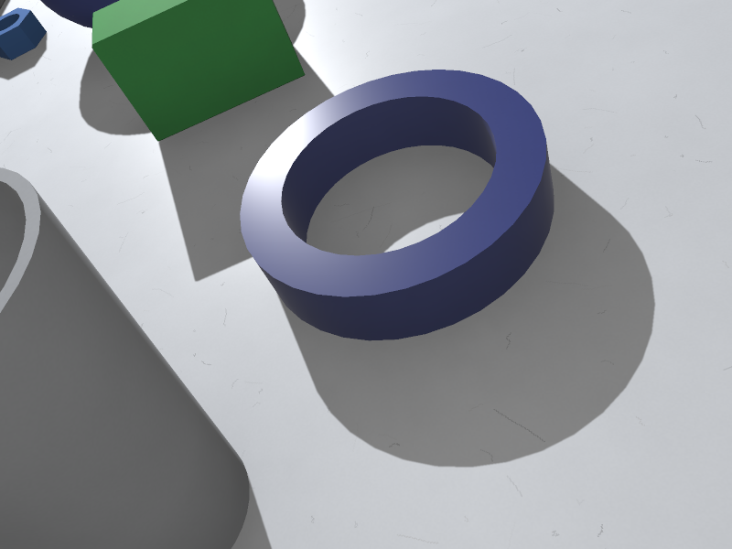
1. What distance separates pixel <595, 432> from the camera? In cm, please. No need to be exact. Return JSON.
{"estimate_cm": 18}
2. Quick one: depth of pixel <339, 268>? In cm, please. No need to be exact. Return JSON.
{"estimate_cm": 21}
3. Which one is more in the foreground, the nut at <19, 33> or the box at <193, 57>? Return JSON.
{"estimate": "box"}
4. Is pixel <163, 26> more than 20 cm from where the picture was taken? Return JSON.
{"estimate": true}
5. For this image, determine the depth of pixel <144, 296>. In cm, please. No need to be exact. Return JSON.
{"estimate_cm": 27}
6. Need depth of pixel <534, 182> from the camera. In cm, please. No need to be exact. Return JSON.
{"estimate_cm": 21}
